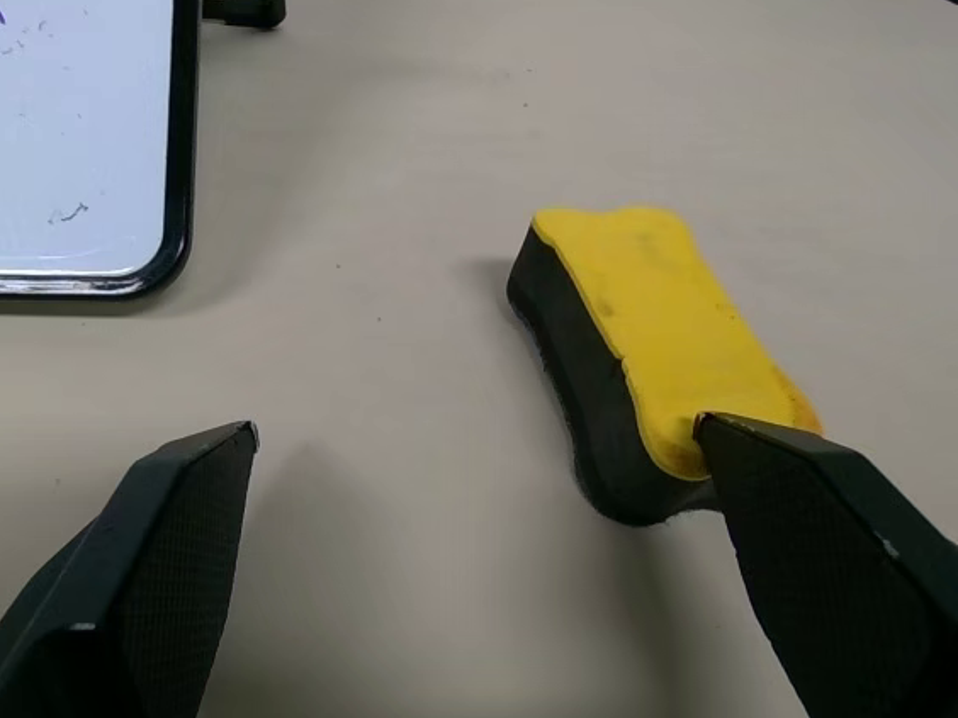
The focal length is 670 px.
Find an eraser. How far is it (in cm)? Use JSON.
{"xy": [644, 343], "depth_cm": 11.4}
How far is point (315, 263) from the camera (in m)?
0.148
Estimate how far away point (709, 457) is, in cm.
9.4
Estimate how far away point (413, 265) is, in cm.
15.4
